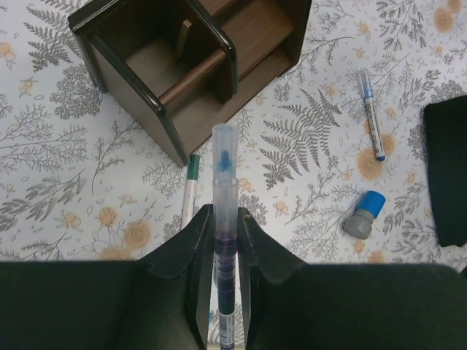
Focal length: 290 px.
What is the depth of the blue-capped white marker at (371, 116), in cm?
42.1
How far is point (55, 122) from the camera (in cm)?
31.2
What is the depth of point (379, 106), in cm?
42.2
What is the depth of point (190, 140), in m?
0.304
